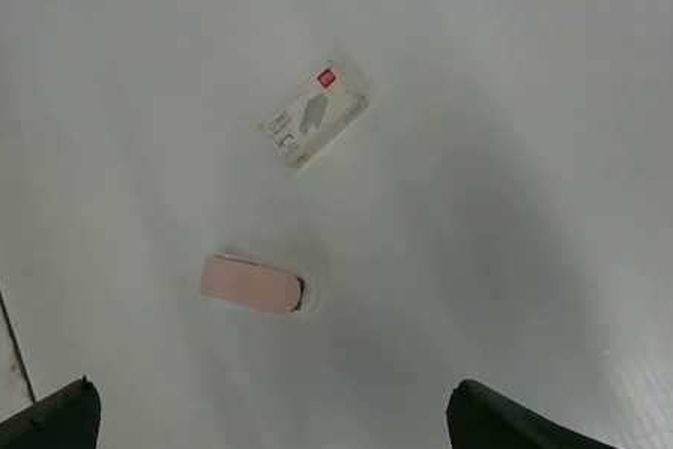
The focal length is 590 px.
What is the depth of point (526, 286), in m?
0.289
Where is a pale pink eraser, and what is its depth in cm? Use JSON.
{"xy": [254, 286], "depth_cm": 30.9}
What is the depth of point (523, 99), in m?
0.292
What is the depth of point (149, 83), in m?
0.384
